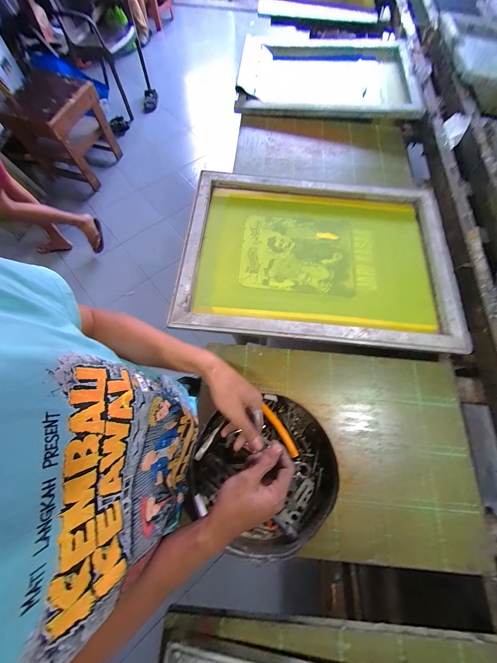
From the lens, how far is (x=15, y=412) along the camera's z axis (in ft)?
0.52

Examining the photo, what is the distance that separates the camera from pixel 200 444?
44.6cm

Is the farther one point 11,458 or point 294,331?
point 294,331

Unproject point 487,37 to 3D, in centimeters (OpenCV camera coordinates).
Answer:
(104.1, -128.0, 97.4)

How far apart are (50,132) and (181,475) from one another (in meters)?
2.19

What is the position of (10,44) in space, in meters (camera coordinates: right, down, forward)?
(-1.621, -1.954, 1.526)

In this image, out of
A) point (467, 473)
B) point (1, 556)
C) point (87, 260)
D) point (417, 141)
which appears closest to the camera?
point (1, 556)

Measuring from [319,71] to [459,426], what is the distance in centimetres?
140.5

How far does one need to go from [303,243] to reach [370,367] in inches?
15.14

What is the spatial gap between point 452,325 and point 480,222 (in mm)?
430

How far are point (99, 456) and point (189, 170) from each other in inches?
96.99

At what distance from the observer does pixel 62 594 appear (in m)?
0.17

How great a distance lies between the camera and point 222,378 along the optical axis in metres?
0.34

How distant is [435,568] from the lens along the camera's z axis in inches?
16.29

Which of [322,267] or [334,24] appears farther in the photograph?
[334,24]

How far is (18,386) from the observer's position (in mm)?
164

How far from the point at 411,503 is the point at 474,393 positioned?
1.005 ft

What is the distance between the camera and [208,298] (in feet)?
1.93

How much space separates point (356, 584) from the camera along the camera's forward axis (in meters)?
0.87

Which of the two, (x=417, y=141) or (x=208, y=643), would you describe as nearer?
(x=208, y=643)

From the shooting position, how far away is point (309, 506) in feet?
1.37

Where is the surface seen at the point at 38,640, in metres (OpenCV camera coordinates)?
(-0.139, 0.204, 0.148)

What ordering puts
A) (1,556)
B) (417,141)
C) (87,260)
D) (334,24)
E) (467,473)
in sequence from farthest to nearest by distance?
(87,260) > (334,24) > (417,141) > (467,473) > (1,556)
